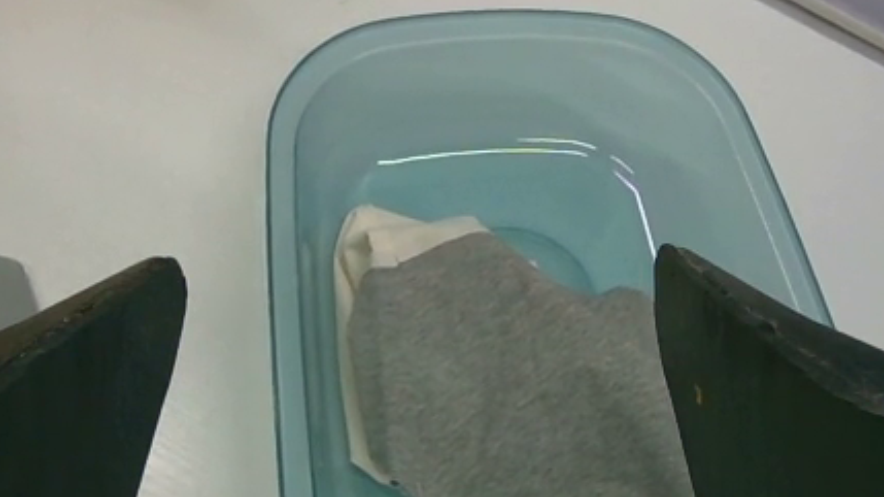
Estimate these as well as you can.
**Question:** How far ahead along the tool axis is the pale grey cloth located at (x=512, y=390) from the TCP (centimetres)? Round it. Leave out the unit.
**Answer:** 7

**Question:** Figure out whether the pale grey cloth located at (x=512, y=390) lies left or right of the hand.
**Answer:** right

